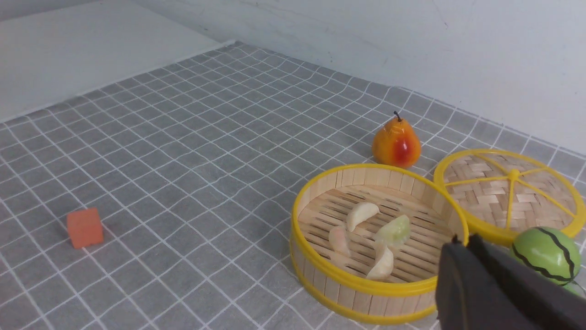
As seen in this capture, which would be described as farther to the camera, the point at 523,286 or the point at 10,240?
the point at 10,240

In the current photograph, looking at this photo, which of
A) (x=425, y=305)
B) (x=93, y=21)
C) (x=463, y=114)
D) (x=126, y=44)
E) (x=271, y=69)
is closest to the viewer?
(x=425, y=305)

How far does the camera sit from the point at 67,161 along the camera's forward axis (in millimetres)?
713

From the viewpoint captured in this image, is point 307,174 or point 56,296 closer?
point 56,296

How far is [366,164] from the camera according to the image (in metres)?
0.615

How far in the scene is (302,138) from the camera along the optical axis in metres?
0.791

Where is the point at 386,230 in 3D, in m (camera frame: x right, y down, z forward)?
(0.110, 0.075, 0.537)

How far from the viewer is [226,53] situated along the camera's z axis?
1.117 metres

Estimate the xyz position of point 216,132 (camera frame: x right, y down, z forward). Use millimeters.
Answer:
(-164, -79, 799)

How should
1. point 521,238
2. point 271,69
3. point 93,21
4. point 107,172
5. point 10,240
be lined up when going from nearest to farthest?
1. point 521,238
2. point 10,240
3. point 107,172
4. point 271,69
5. point 93,21

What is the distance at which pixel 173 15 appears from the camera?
4.430ft

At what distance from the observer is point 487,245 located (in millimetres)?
104

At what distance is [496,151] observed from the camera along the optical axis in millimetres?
733

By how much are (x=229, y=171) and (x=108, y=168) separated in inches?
7.95

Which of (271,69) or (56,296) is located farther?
(271,69)

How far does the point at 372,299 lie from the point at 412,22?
591 mm

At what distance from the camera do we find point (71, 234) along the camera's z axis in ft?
1.780

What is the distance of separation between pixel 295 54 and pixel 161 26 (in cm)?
48.0

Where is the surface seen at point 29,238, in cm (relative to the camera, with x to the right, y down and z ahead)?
(-37.1, 8.9, 57.0)

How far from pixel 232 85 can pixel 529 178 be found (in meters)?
0.638

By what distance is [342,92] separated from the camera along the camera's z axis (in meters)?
0.945

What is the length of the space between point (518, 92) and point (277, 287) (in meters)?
0.563

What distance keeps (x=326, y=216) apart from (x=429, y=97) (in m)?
0.433
